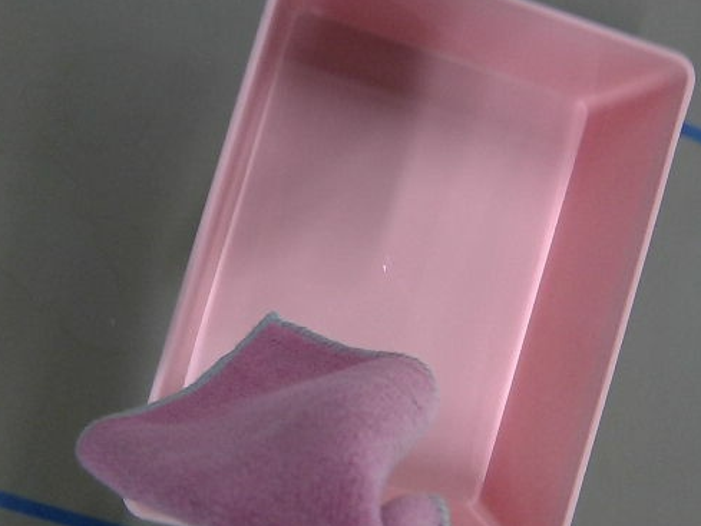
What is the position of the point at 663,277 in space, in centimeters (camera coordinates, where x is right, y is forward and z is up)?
(23.2, 49.3, -1.1)

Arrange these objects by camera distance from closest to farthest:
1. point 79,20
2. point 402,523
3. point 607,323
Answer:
point 402,523 < point 607,323 < point 79,20

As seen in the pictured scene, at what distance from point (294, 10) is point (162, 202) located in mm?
156

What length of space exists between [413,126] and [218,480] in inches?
13.17

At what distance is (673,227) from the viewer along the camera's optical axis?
0.493 meters

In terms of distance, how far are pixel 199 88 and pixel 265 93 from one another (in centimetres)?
4.5

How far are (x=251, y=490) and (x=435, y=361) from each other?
312 millimetres

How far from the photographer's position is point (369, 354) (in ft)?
0.768

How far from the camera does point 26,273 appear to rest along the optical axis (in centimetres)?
42.9

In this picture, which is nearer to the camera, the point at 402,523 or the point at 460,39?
the point at 402,523

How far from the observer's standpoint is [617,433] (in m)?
0.494

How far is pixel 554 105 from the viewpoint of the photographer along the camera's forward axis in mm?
473

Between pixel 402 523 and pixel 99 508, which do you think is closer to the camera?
pixel 402 523

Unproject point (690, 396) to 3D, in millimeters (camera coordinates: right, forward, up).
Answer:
(255, 501, -100)

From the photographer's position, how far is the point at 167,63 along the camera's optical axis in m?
0.434

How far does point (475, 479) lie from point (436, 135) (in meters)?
0.246

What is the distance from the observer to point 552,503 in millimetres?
400

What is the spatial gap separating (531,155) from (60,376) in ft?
1.162

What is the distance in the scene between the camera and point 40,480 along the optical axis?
437mm

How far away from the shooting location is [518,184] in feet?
1.545

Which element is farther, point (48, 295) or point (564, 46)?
point (48, 295)

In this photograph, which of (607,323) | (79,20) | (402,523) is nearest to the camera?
(402,523)

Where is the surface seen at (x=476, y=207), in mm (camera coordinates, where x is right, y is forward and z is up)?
(89, 467, 40)
